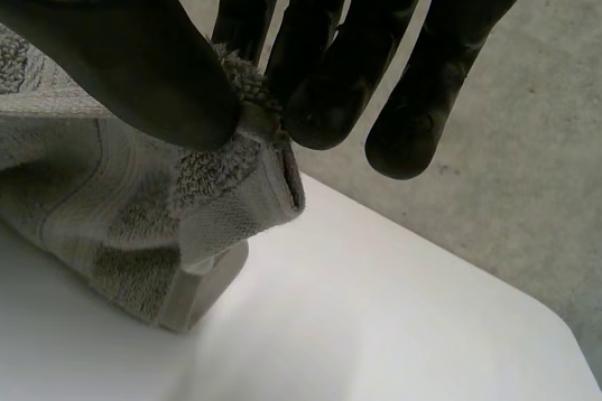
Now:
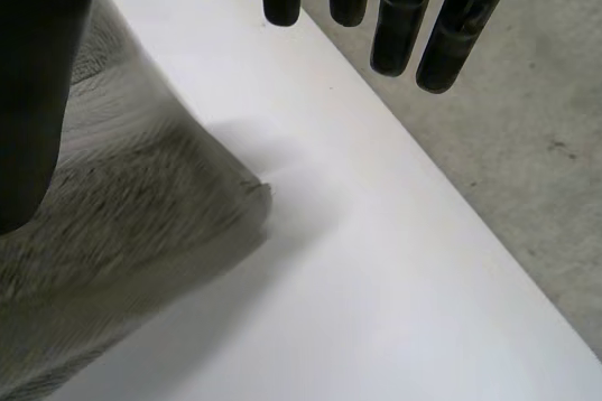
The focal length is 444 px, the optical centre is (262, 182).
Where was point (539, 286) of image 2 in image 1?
[480, 267]
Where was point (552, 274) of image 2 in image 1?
[484, 256]
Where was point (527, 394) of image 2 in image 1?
[486, 343]
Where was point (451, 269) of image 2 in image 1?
[407, 281]
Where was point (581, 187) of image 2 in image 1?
[471, 189]
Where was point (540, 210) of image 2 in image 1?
[455, 214]
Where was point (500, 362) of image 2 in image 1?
[461, 329]
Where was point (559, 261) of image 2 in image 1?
[484, 244]
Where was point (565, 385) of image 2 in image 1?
[516, 329]
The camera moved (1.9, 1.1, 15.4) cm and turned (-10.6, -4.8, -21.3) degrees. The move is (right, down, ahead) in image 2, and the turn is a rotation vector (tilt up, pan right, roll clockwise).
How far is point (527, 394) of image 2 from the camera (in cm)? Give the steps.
Same point in image 1: (486, 343)
Lens distortion: small
Corrected for the turn = (486, 343) rotated by (10.6, 4.8, 21.3) degrees = (459, 335)
Disparity in x = 459 − 527 = -68 px
Pixels from centre = 459 − 262 = 197 px
Depth = (focal length × move right − pixels from centre × move ahead) / disparity = (444 × 1.9 − 197 × 15.4) / (-68) = (843.6 − 3033.8) / (-68) = -2190.2 / (-68) = 32.2 cm
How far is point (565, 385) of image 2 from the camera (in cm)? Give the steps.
Same point in image 1: (516, 329)
Lens distortion: small
Corrected for the turn = (516, 329) rotated by (10.6, 4.8, 21.3) degrees = (493, 335)
Disparity in x = 493 − 565 = -72 px
Pixels from centre = 493 − 262 = 231 px
Depth = (focal length × move right − pixels from centre × move ahead) / disparity = (444 × 1.9 − 231 × 15.4) / (-72) = (843.6 − 3557.4) / (-72) = -2713.8 / (-72) = 37.7 cm
